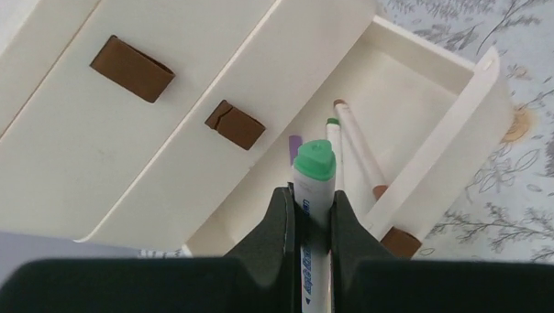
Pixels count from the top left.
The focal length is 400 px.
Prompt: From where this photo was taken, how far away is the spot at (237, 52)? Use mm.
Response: 241 millimetres.

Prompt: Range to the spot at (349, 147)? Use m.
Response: 0.338 metres.

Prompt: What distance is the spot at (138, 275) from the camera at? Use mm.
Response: 35 millimetres.

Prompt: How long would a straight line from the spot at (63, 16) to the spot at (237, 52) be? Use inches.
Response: 3.5 inches.

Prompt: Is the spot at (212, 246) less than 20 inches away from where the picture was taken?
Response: Yes.

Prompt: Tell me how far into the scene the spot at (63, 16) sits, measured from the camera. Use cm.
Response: 18.7 centimetres.

